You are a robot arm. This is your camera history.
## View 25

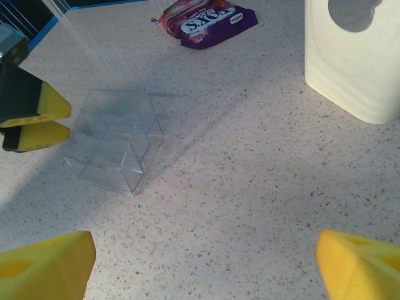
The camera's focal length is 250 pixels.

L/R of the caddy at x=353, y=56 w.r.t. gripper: right
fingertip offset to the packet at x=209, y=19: right: 1.1 cm / up: 9.1 cm / forward: 36.8 cm
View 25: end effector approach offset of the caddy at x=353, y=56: 16.6 cm
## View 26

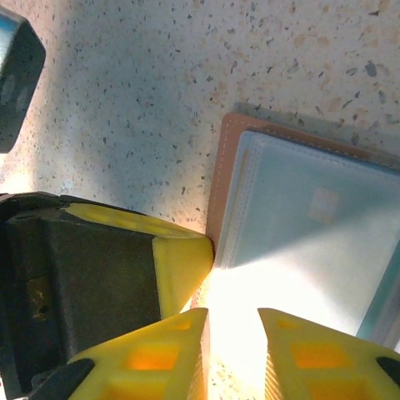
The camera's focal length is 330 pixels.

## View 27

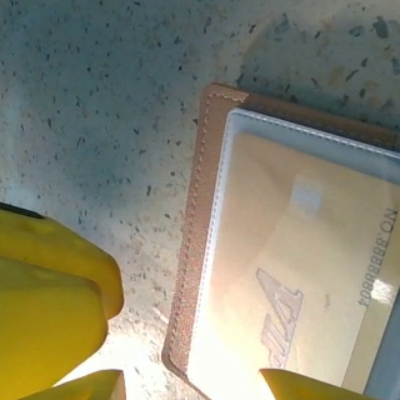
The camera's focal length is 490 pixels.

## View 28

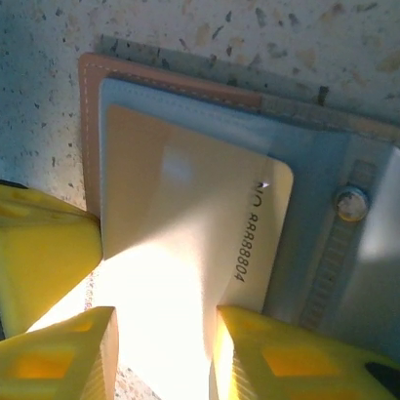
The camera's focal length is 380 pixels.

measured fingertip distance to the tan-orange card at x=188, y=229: 2.4 cm
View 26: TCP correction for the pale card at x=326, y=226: right: 3.0 cm / up: 2.1 cm
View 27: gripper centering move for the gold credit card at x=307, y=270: right: 3.0 cm / up: 0.4 cm
